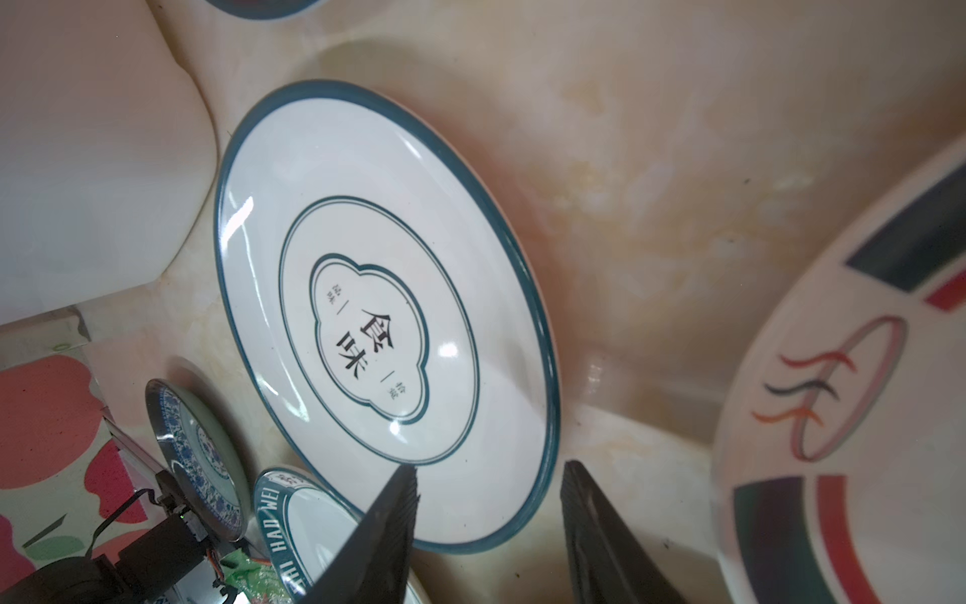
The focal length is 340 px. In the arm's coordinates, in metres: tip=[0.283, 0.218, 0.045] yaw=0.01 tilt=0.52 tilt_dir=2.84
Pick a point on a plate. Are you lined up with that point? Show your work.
Plate: pixel (387, 317)
Going straight down, the gripper lands at: (522, 429)
Error right in the image ≈ -0.063 m
Error up in the image ≈ 0.026 m
Image right, in the arm's axes = (cos(yaw), sin(yaw)) = (cos(0.01), sin(0.01)) = (1.000, 0.010)
Image up, in the arm's axes = (-sin(yaw), cos(yaw)) = (-0.010, 1.000)
Move = error right × image right + error up × image up = -0.063 × (1.000, 0.010) + 0.026 × (-0.010, 1.000) = (-0.063, 0.025) m
Goal = tip + move = (0.283, 0.218) + (-0.063, 0.025) = (0.220, 0.243) m
Distance to move = √((-0.063)² + 0.025²) = 0.068 m
Lined up (within 0.02 m)? 0.068 ≥ 0.02, so no
